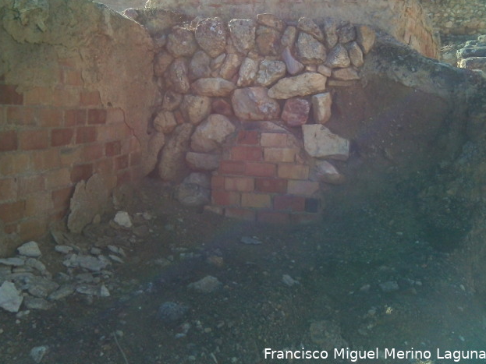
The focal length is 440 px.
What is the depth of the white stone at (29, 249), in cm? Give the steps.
Endpoints: (17, 250), (40, 250)
True size ≈ 13.6 cm
Apparent size = 40 − 17 = 23 px
Distance from the camera = focal length × true size / apparent size = 440 × 13.6 / 23 = 260.2 cm
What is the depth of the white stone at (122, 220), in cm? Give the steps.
Endpoints: (113, 220), (131, 220)
True size ≈ 13.4 cm
Apparent size = 131 − 113 = 18 px
Distance from the camera = focal length × true size / apparent size = 440 × 13.4 / 18 = 327.6 cm
